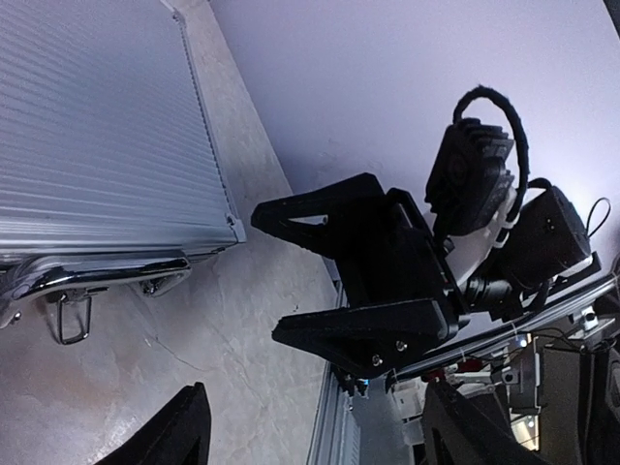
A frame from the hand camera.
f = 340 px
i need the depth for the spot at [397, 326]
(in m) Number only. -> 0.155
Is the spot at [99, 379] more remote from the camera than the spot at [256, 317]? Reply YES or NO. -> NO
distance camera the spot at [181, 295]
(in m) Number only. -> 0.228
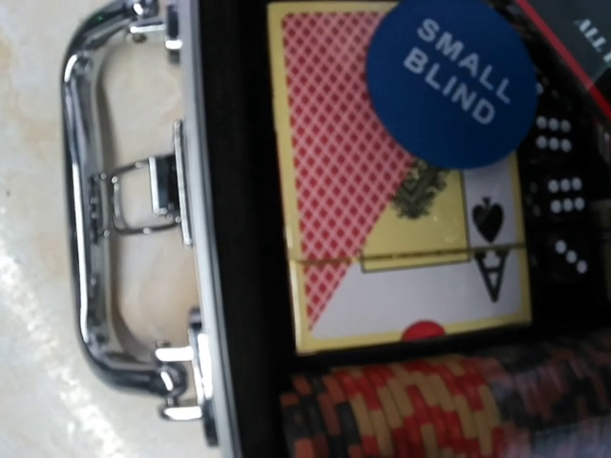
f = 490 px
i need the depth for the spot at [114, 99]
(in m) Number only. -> 0.138
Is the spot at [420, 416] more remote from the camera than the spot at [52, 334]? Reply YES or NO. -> NO
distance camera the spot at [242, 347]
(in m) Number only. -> 0.108
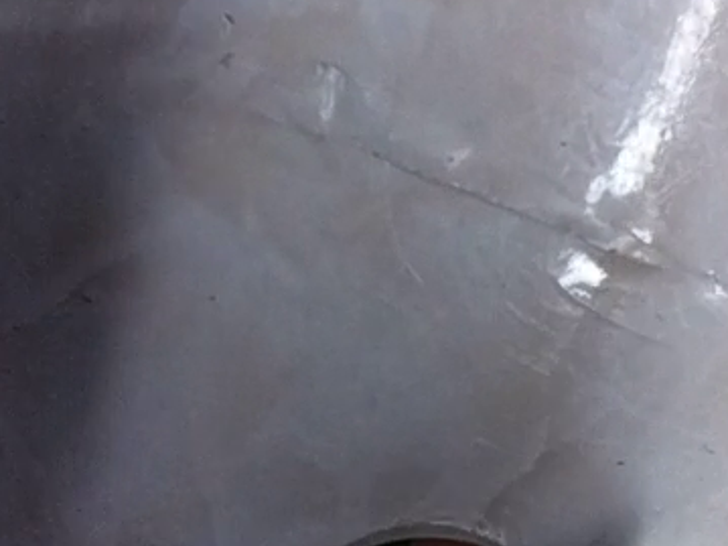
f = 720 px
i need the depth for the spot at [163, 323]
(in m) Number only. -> 0.095
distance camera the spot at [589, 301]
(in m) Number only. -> 0.094
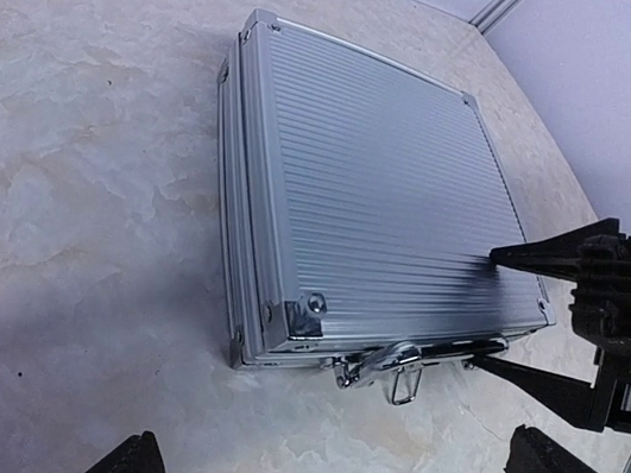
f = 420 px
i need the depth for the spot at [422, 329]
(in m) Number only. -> 0.185
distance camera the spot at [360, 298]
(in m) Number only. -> 0.176
